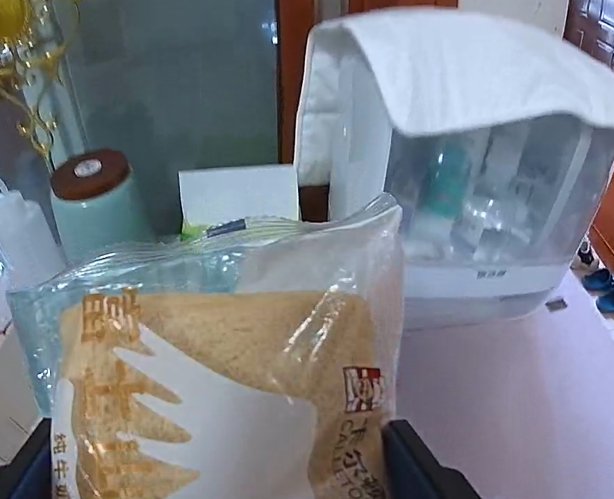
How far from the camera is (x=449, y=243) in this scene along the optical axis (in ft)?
1.173

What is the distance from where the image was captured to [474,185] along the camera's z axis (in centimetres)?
33.8

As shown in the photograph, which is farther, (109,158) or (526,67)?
(109,158)

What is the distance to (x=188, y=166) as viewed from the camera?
0.509 metres

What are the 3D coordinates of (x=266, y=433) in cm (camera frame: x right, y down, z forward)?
(-0.8, 4.1, 8.9)

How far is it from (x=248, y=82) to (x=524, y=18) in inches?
13.25

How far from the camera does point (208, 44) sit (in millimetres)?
412

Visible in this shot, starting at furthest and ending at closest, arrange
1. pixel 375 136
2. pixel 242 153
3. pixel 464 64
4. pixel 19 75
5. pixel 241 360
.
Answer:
1. pixel 242 153
2. pixel 19 75
3. pixel 375 136
4. pixel 464 64
5. pixel 241 360

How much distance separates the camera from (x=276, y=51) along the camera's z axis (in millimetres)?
428

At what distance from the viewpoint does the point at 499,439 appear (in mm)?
346

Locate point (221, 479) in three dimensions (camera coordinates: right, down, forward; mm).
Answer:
(-17, 50, 81)

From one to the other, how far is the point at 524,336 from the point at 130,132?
51.6cm

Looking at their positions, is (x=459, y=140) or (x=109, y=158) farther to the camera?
(x=109, y=158)

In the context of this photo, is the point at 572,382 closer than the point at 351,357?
No

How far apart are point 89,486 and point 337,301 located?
0.076m

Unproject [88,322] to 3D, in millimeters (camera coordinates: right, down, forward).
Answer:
(-56, 18, 98)

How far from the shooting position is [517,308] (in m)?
0.444

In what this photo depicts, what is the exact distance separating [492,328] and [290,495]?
1.382ft

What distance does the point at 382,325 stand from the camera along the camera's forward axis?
0.114 metres

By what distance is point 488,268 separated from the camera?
35.5 centimetres

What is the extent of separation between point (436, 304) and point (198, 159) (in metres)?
0.323

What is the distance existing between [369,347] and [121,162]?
38.1cm

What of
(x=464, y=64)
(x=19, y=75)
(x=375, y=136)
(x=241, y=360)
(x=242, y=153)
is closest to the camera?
(x=241, y=360)
